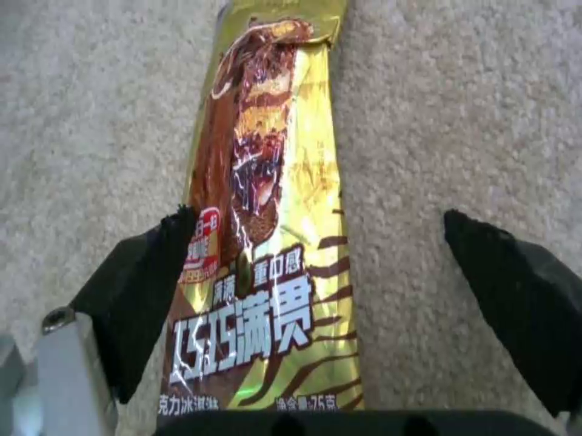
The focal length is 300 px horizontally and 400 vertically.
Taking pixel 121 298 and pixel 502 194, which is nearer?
pixel 121 298

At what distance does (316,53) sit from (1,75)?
0.193 metres

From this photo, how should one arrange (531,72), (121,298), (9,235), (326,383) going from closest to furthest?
(121,298), (326,383), (531,72), (9,235)

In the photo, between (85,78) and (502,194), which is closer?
(502,194)

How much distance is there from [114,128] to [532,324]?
0.601 feet

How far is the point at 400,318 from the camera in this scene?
0.110 metres

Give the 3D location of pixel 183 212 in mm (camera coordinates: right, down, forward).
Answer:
(-41, -2, 112)

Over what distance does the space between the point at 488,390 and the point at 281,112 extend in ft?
0.341

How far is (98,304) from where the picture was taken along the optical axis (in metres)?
0.068

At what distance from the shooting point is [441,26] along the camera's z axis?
0.431 ft

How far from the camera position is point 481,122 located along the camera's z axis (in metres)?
0.118

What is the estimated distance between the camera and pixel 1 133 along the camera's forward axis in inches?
6.51

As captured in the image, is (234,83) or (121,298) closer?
(121,298)

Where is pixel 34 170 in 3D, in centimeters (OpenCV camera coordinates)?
(-13.7, -2.0, 15.6)

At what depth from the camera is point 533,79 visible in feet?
0.388

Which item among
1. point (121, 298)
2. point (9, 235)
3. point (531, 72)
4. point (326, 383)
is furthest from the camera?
point (9, 235)

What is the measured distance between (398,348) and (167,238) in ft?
0.283

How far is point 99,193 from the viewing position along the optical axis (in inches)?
5.71

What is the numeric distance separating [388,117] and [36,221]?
0.175 m

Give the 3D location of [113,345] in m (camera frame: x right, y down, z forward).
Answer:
(-0.041, 0.022, 0.068)

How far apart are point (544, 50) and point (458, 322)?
0.092 meters

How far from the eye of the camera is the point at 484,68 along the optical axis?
0.404 feet

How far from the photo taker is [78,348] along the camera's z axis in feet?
0.194
